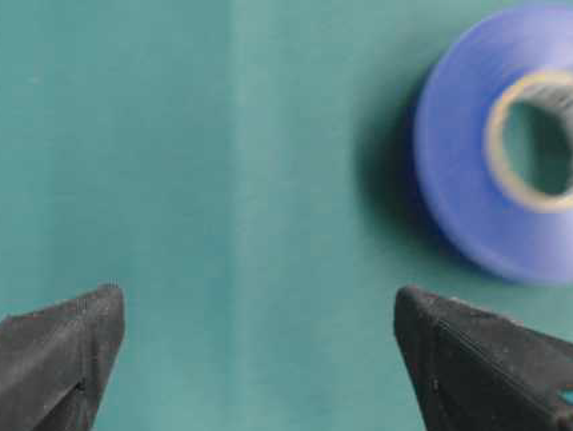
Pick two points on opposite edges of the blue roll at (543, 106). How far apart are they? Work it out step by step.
Actual size ≈ 7.6 cm
Edges: (543, 3), (543, 283)
Apparent size = 283 - 3 = 280 px
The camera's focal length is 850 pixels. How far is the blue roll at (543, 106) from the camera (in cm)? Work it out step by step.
Depth = focal length · actual size / apparent size = 850 · 7.6 / 280 = 23.1 cm
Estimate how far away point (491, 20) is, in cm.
22.7
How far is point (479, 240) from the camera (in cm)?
22.3
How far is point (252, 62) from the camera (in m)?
0.238
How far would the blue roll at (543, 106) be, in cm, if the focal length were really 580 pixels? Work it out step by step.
Depth = focal length · actual size / apparent size = 580 · 7.6 / 280 = 15.7 cm
